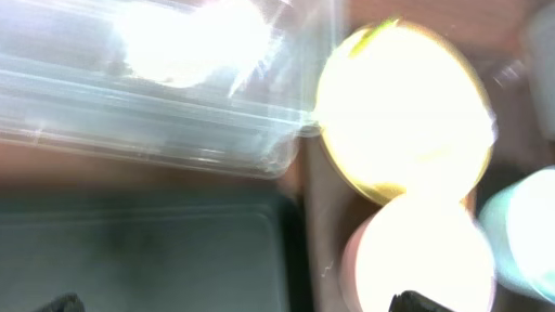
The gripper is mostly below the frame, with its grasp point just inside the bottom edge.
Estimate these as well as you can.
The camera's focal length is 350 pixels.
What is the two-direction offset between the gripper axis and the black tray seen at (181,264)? left by 1.6 inches, down by 4.1 inches
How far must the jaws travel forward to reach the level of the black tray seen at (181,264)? 5.9 inches
